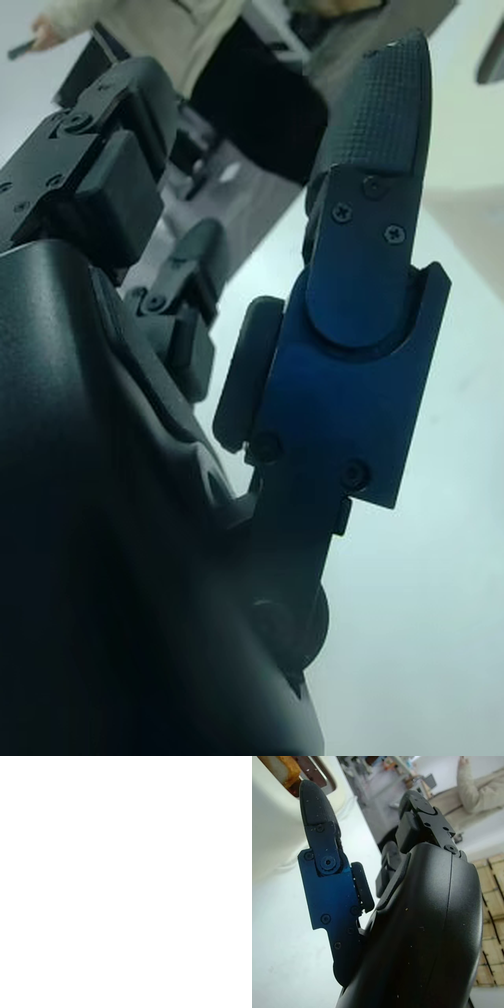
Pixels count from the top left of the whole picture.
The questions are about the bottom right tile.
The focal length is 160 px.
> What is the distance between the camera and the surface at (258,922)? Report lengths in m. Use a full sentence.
From the lens, the surface at (258,922) is about 0.208 m away.
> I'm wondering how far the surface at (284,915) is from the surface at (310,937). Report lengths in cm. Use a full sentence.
The distance of the surface at (310,937) from the surface at (284,915) is about 5.8 cm.
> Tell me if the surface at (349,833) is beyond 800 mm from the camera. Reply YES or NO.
NO
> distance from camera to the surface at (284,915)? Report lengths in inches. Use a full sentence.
The camera is separated from the surface at (284,915) by 9.5 in.
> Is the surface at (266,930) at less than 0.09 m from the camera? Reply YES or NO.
NO
